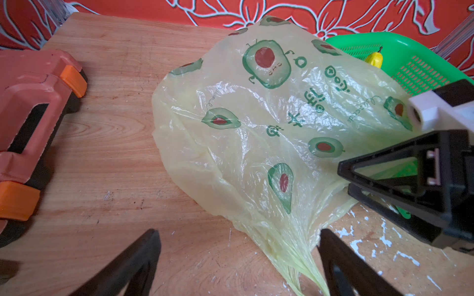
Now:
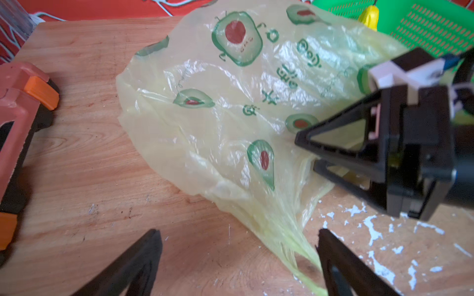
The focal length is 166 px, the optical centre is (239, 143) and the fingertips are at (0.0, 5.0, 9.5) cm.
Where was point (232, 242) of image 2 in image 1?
[231, 245]
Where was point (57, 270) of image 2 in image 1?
[71, 247]
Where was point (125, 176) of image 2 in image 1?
[140, 169]
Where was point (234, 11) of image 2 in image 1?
[264, 40]
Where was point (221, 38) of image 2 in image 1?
[251, 62]
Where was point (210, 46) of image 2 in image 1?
[241, 70]
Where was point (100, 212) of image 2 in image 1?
[114, 200]
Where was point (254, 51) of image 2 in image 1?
[282, 75]
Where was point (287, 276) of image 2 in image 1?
[277, 283]
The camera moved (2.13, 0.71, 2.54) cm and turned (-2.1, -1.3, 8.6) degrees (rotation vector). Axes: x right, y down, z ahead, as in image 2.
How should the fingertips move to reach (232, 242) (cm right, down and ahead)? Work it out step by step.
Same point in image 1: (231, 245)
Lens distortion: small
Corrected for the turn = (231, 245) rotated by (2.1, 1.3, -8.6) degrees = (249, 237)
Parallax in x = 249 - 232 = 17 px
Pixels from centre = 249 - 239 = 10 px
Depth = (focal length * move right - pixels from centre * move ahead) / parallax = (166 * 2.13 - 10 * 2.54) / 17 = (353.58 - 25.4) / 17 = 328.18 / 17 = 19.3 cm
Right of the camera ~ -0.9 cm
Down from the camera ~ 10.8 cm
Offset = (right, down, depth) - fingertips = (-0.9, 10.8, 19.3) - (0.0, 5.0, 9.5) = (-0.9, 5.8, 9.8) cm
Would the fingertips close on that exact spot? no
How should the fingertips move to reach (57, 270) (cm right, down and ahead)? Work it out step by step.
Same point in image 1: (71, 247)
Lens distortion: small
Corrected for the turn = (71, 247) rotated by (2.1, 1.3, -8.6) degrees = (98, 259)
Parallax in x = 98 - 57 = 41 px
Pixels from centre = 98 - 239 = -141 px
Depth = (focal length * move right - pixels from centre * move ahead) / parallax = (166 * 2.13 - (-141) * 2.54) / 41 = (353.58 - (-358.14)) / 41 = 711.72 / 41 = 17.4 cm
Right of the camera ~ -19.1 cm
Down from the camera ~ 12.6 cm
Offset = (right, down, depth) - fingertips = (-19.1, 12.6, 17.4) - (0.0, 5.0, 9.5) = (-19.1, 7.6, 7.9) cm
Would the fingertips close on that exact spot? no
